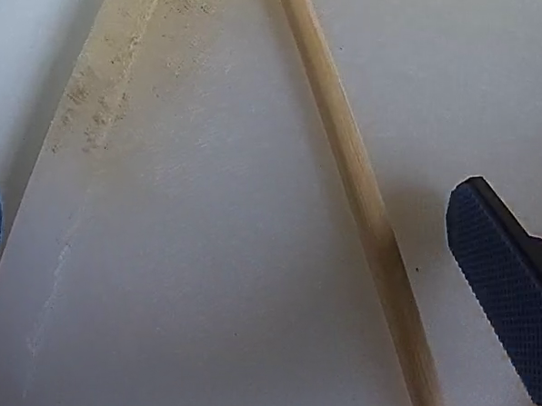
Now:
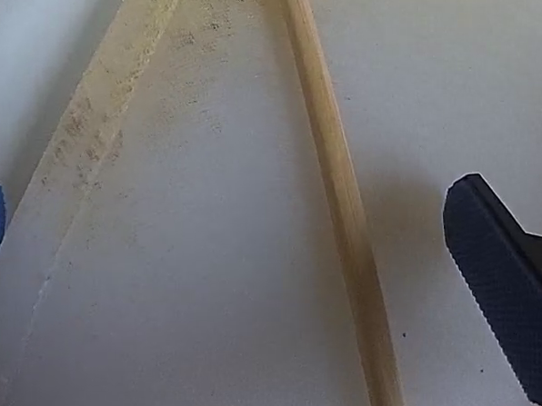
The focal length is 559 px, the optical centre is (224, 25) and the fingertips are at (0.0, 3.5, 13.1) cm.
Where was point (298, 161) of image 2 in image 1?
[298, 105]
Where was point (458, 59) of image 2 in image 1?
[443, 5]
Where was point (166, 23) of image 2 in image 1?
out of view
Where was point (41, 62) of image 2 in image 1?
[40, 39]
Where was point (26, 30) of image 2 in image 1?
[25, 8]
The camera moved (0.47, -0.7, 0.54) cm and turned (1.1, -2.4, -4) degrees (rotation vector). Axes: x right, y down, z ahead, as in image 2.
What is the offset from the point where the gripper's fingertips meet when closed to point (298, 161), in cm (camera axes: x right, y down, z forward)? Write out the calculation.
Same point in image 1: (298, 105)
Lens distortion: small
Corrected for the turn = (298, 105) rotated by (-1.1, 2.4, 4) degrees = (316, 122)
Parallax in y = 122 − 161 = -39 px
Pixels from centre = 122 − 25 = 97 px
Depth = (focal length × move down − pixels from centre × move ahead) ÷ parallax = (559 × (-0.7) − 97 × 0.54) ÷ (-39) = (-391.3 − 52.38) ÷ (-39) = -443.68 ÷ (-39) = 11.4 cm
Right of the camera = (x − centre x) × depth ÷ focal length = (298 − 224) × 11.4 ÷ 559 = 1.5 cm
Down from the camera = (y − centre y) × depth ÷ focal length = (161 − 25) × 11.4 ÷ 559 = 2.8 cm
From the fingertips = (right, down, depth) − fingertips = (1.5, 2.8, 11.4) − (0.0, 3.5, 13.1) = (1.5, -0.7, -1.7) cm
Between the fingers? maybe
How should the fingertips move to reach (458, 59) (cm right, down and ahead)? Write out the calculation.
Same point in image 1: (443, 5)
Lens distortion: too large to triangulate
Depth ≈ 13.7 cm
Right of the camera ≈ 6.1 cm
Down from the camera ≈ 0.9 cm
From the fingertips = (right, down, depth) − fingertips = (6.1, 0.9, 13.7) − (0.0, 3.5, 13.1) = (6.1, -2.6, 0.6) cm
Between the fingers? no
